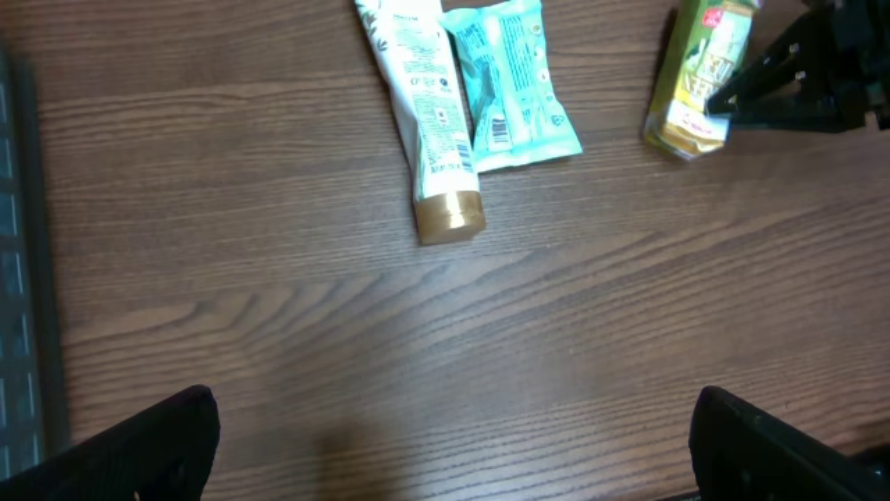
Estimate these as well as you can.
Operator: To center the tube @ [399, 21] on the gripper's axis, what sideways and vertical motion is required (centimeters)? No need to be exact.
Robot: left 4 and up 8
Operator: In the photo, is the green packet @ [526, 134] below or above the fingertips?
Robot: above
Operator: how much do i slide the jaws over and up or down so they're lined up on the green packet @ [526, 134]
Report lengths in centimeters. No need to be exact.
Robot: right 6 and up 0
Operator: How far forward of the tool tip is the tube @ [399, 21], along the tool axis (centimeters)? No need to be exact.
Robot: 30
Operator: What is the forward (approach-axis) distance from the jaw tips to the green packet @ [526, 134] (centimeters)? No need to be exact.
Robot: 27
